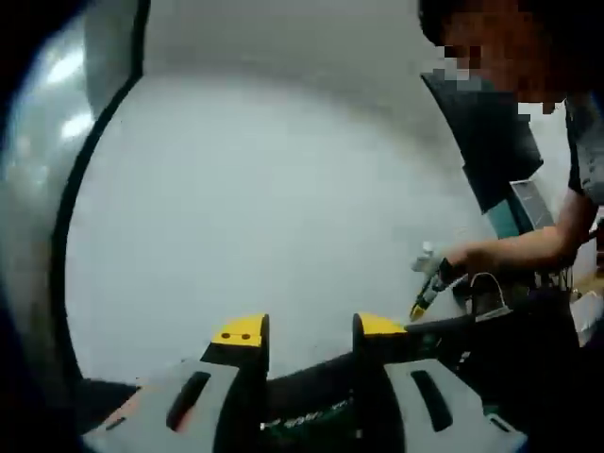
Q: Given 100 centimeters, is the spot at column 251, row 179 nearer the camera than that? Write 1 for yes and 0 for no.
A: 1
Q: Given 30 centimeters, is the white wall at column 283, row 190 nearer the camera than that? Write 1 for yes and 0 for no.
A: 0
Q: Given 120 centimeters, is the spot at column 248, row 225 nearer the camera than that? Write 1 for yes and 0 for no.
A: 1
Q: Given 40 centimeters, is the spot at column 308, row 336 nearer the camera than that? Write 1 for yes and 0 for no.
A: 0
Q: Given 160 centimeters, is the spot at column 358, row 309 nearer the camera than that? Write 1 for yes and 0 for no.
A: 1
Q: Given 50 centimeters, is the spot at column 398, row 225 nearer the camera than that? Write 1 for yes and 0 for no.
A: 0
